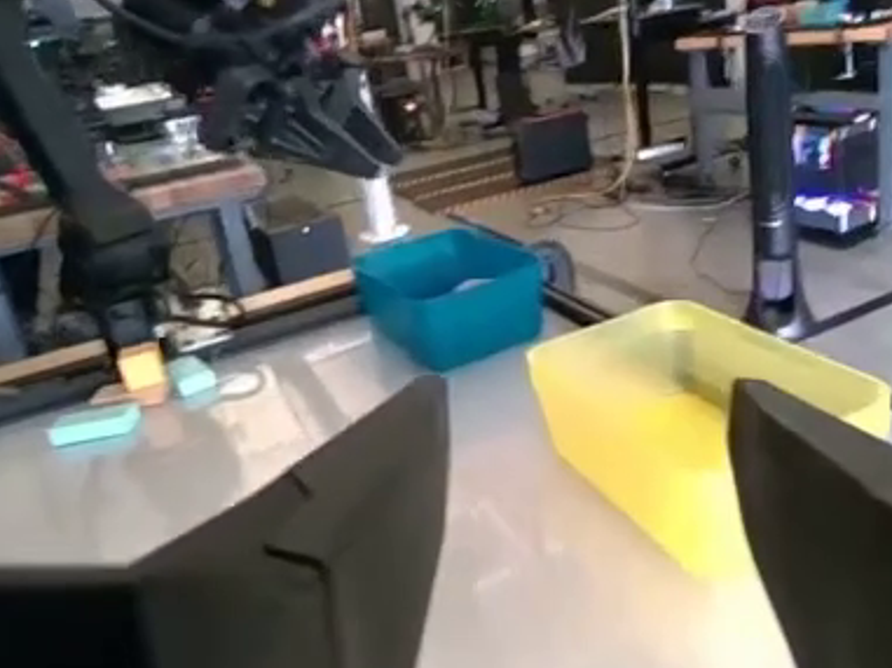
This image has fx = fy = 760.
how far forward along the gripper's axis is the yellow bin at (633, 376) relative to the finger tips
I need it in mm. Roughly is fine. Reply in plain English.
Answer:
The yellow bin: 372 mm.
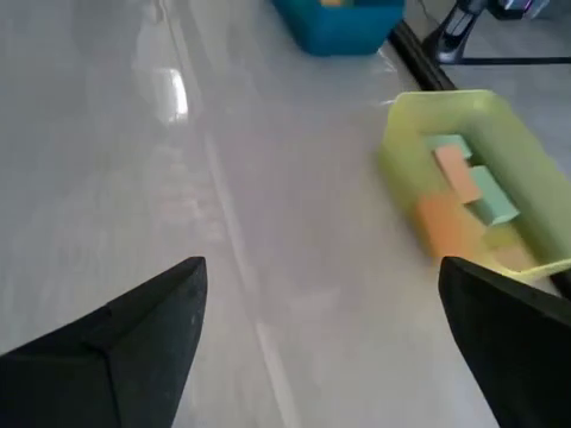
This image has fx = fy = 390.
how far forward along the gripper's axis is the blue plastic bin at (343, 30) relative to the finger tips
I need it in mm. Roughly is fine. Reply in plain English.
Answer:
The blue plastic bin at (343, 30): 401 mm.
